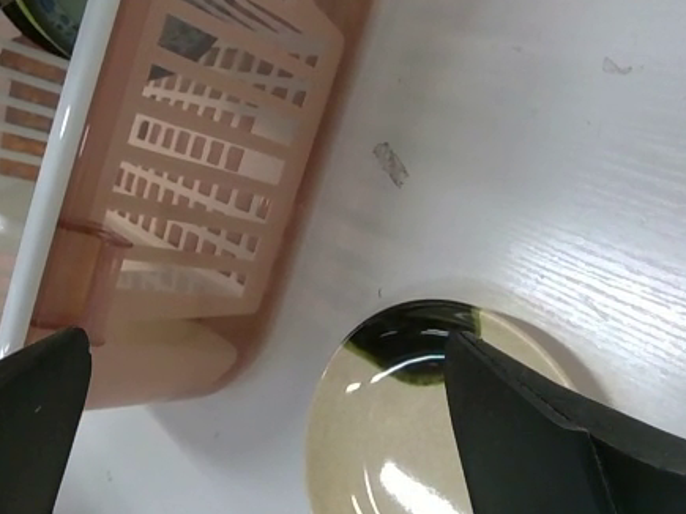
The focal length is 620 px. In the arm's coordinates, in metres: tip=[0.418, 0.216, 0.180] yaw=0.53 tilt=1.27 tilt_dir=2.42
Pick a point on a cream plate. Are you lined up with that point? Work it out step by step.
Cream plate: at (401, 489)
Spot straight below the gripper: (548, 381)
Gap right in the picture ≈ -0.075 m
Gap up in the picture ≈ -0.047 m
Picture right, in the arm's axes = (cos(yaw), sin(yaw)) = (cos(0.53), sin(0.53)) = (0.863, 0.506)
Picture up, in the arm's axes = (-sin(yaw), cos(yaw)) = (-0.506, 0.863)
Move = gap right · picture right + gap up · picture up = -0.075 · (0.863, 0.506) + (-0.047) · (-0.506, 0.863) = (-0.041, -0.079) m
Target = tip + move = (0.418, 0.216) + (-0.041, -0.079) = (0.377, 0.137) m
Length of the move = √((-0.041)² + (-0.079)²) = 0.089 m
Lined up (within 0.02 m)? 0.089 ≥ 0.02, so no
